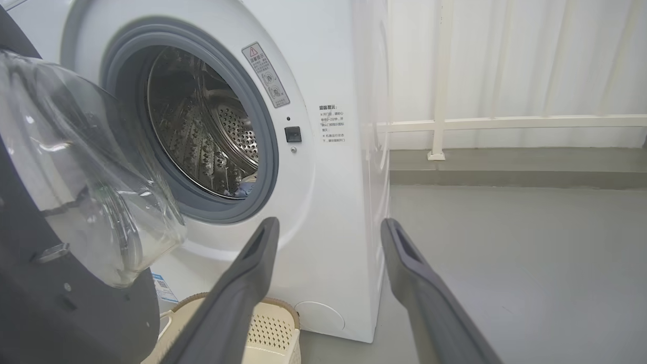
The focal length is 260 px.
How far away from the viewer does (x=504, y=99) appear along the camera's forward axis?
3.163 feet

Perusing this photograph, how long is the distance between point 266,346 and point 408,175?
767mm

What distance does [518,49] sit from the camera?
0.88m

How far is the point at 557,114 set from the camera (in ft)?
3.08

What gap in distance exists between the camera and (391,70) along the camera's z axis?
40.26 inches

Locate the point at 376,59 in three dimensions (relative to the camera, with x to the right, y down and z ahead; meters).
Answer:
(0.081, -0.191, 0.400)

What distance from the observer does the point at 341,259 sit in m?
0.41

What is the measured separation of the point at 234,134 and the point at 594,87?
4.065 ft

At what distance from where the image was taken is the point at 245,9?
28.0cm

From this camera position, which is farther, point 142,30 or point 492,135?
point 492,135

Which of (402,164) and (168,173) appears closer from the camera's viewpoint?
(168,173)

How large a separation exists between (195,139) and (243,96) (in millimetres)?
393

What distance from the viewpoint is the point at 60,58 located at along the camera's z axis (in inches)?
14.70

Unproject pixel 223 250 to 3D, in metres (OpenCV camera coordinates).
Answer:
(-0.200, 0.137, 0.505)

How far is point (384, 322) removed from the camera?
552 mm

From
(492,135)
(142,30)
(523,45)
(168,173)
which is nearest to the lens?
(142,30)

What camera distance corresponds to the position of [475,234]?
0.78 metres

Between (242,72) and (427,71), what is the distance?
882 millimetres

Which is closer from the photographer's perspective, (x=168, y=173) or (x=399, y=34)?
(x=168, y=173)

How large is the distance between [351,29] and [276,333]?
0.53 m

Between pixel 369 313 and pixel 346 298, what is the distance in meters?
0.05

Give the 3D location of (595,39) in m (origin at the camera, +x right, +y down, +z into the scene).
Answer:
(0.904, -0.475, 0.810)

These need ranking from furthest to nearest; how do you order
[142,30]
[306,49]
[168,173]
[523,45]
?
[523,45] → [168,173] → [142,30] → [306,49]
